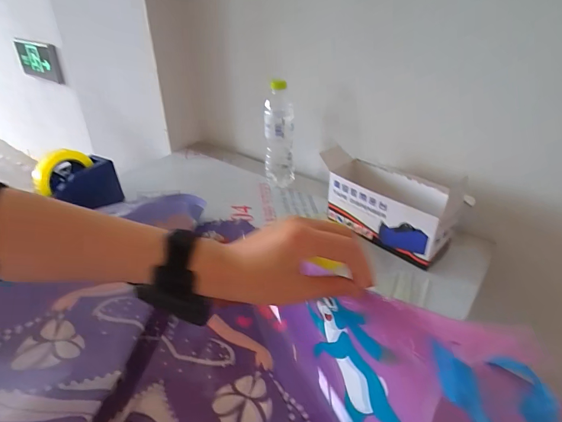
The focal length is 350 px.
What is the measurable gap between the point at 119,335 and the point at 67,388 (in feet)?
0.247

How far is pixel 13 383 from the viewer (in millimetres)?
340

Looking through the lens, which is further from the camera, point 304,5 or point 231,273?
point 304,5

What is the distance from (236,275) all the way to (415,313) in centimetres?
13.5

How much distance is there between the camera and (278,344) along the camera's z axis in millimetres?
467

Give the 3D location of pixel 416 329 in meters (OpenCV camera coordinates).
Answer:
(0.095, 0.083, 0.251)

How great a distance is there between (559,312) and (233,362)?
1.061 metres

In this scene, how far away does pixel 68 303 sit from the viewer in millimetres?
431

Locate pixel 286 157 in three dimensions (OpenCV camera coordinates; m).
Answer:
(0.012, -0.118, 0.791)

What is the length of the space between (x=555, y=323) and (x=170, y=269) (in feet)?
3.965

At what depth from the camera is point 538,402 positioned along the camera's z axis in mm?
383

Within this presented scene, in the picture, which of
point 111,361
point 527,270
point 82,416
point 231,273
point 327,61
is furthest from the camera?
point 527,270

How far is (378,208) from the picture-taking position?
0.592m

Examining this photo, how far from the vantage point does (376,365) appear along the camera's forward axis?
32.9cm

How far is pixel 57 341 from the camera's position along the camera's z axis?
39.5cm

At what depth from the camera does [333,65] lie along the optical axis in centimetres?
61.6

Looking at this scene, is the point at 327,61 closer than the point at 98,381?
No

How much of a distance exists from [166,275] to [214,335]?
218 mm

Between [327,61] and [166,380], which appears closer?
[166,380]

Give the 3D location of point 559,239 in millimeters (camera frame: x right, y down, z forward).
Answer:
(751, 76, 978)

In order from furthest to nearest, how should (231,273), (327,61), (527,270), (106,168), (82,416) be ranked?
(527,270) > (106,168) > (327,61) > (82,416) > (231,273)

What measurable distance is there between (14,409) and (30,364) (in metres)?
0.058

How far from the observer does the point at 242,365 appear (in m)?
0.434
